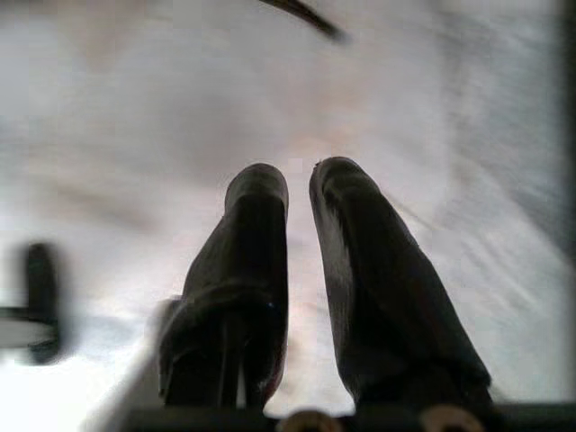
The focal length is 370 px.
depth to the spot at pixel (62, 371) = 0.612 m
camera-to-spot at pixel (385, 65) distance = 0.773 m
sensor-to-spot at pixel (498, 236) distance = 0.783 m
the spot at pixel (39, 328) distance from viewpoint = 0.595 m
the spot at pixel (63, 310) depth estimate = 0.615 m
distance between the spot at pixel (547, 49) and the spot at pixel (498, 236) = 0.404 m
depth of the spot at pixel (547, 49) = 0.768 m
